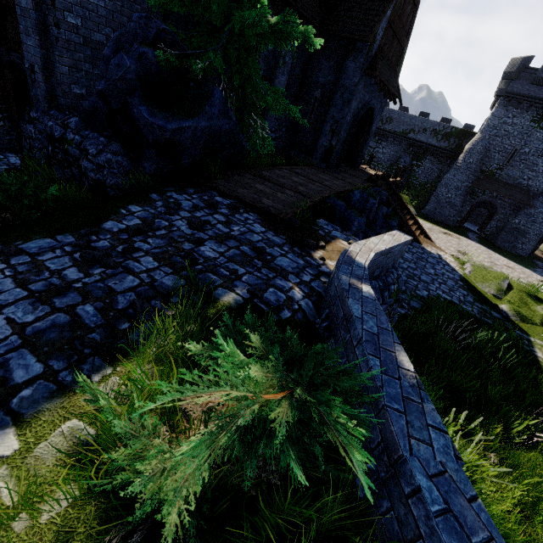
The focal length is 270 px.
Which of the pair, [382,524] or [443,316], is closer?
[382,524]

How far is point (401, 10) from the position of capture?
13742mm

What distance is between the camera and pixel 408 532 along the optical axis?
5.88ft

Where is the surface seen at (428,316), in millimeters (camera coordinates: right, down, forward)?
(4766, 1382, 8266)

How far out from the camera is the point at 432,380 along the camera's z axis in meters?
6.48

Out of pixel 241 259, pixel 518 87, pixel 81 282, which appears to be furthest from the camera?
pixel 518 87

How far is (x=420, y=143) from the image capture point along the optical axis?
36.2 m

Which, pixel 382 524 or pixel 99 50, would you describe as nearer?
pixel 382 524

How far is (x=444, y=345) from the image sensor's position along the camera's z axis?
7555 millimetres

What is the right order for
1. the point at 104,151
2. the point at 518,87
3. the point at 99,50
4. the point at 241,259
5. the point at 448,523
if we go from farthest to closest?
the point at 518,87 > the point at 99,50 > the point at 104,151 > the point at 241,259 > the point at 448,523

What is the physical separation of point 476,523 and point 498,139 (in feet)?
133

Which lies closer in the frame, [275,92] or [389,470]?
[389,470]

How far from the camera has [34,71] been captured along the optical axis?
7.26 m

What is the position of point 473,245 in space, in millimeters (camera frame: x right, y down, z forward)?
(20317, -2609, 27375)

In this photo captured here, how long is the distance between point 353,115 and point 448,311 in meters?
12.0

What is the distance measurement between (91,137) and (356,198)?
9.34 metres

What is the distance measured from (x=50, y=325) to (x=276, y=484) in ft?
8.47

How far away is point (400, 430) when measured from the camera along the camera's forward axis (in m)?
2.07

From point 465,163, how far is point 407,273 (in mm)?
29284

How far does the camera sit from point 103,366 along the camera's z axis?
2.51 m

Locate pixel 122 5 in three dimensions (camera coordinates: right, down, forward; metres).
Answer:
(-3.99, -7.13, 7.28)

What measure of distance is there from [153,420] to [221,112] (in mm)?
7000

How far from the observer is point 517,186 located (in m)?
30.2
